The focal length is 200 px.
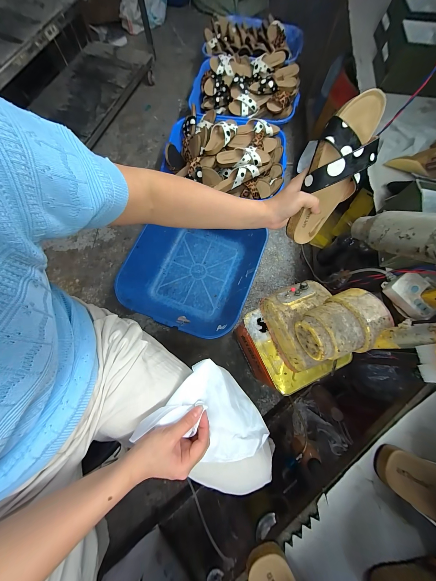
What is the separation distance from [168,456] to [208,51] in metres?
2.095

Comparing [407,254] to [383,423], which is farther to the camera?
[383,423]

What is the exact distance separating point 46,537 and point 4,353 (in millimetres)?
246

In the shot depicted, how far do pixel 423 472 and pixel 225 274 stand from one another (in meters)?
0.825

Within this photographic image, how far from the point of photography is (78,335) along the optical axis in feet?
1.086

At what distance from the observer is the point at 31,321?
183mm

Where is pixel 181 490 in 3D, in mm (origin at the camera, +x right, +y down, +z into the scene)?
(-131, 715, 716)

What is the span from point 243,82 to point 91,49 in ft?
4.273

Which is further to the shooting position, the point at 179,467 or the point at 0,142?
the point at 179,467

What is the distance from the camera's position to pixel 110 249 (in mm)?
1037

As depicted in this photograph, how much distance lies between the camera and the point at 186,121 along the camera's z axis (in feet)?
3.462

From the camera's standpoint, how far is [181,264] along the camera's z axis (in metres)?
1.011

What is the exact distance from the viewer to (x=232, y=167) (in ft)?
3.125

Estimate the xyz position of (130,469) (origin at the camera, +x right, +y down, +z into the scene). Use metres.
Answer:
(-0.120, 0.245, 0.274)

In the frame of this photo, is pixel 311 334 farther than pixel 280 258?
No

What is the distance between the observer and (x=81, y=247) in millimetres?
1050

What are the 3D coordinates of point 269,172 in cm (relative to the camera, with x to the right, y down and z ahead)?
(25.9, -59.8, 101.4)

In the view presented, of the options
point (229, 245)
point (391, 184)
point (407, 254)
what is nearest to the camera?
point (407, 254)

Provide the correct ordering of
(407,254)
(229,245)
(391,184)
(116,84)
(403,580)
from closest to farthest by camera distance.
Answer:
(407,254)
(403,580)
(391,184)
(229,245)
(116,84)

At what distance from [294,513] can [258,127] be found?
1384mm

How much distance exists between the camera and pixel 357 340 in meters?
0.386

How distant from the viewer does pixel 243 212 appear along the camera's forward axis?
1.179ft
